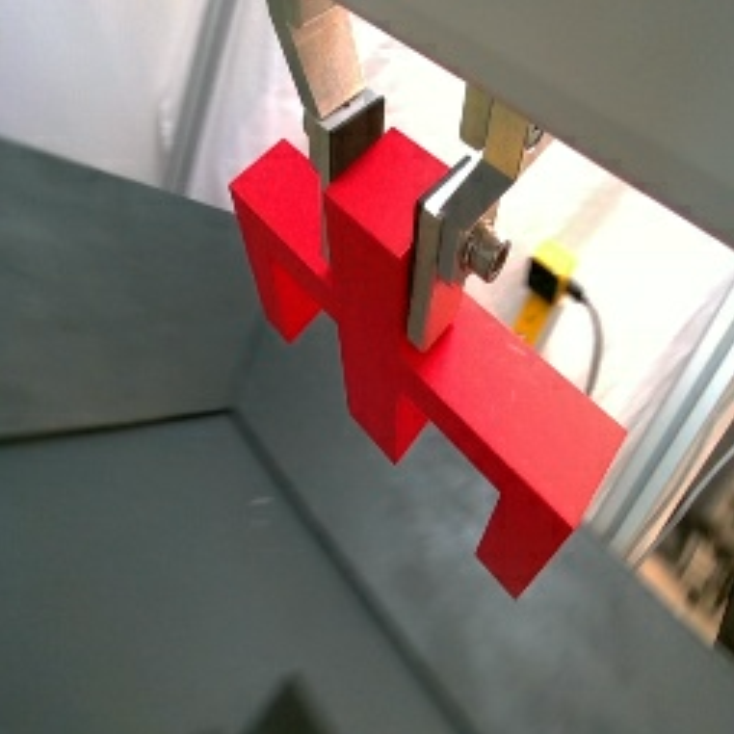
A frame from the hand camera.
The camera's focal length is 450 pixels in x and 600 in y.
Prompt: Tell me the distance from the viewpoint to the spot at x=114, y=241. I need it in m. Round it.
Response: 0.48 m, roughly.

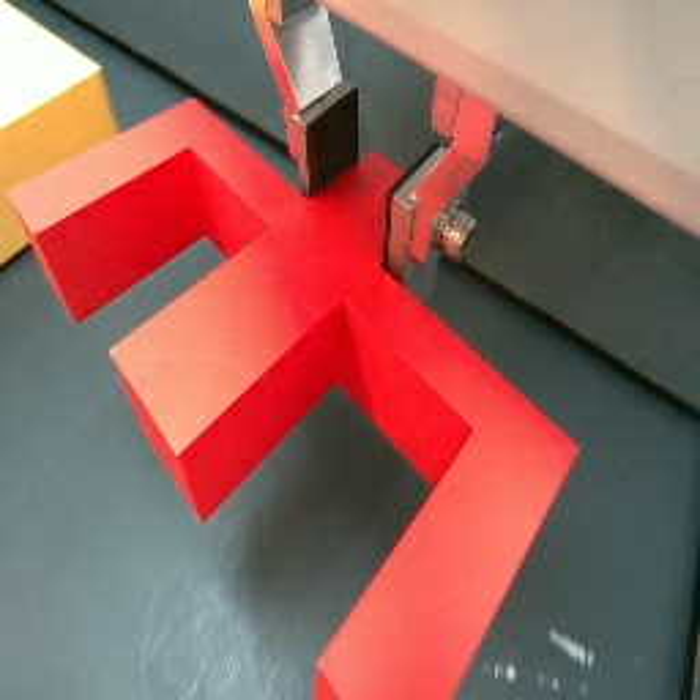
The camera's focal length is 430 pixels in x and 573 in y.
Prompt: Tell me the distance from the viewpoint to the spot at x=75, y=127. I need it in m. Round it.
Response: 0.24 m, roughly.

